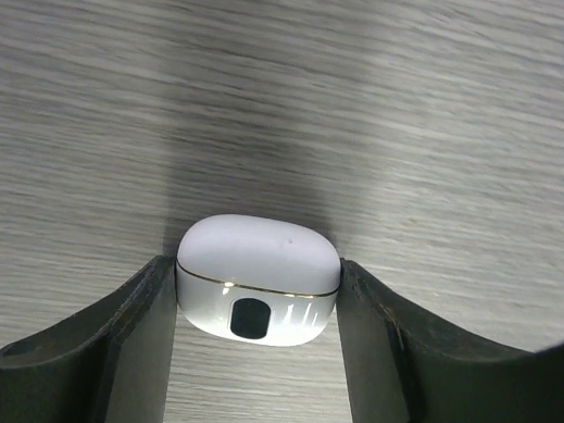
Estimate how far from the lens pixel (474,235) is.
16.0cm
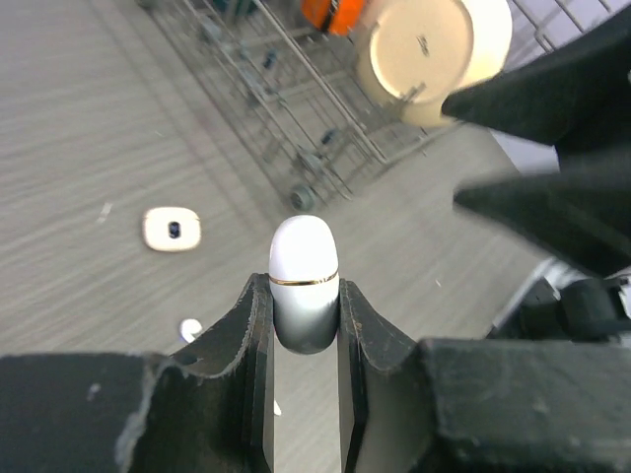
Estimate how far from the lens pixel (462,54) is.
46.6cm
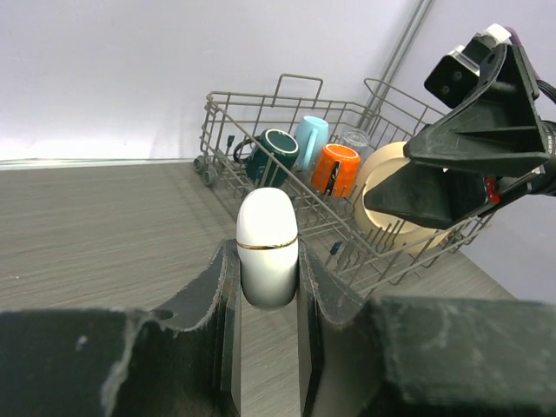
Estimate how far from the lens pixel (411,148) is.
20.8cm
